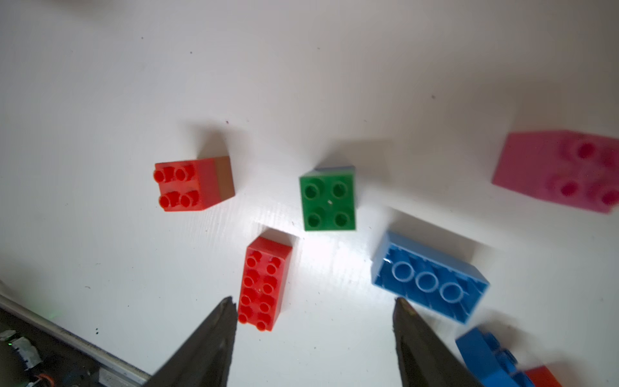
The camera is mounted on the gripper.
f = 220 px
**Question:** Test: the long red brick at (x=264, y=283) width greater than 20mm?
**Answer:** Yes

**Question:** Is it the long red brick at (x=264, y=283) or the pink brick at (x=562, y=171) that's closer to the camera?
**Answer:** pink brick

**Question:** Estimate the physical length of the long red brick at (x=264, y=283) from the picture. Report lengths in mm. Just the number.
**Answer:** 65

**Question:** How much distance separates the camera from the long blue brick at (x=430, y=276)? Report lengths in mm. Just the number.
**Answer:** 139

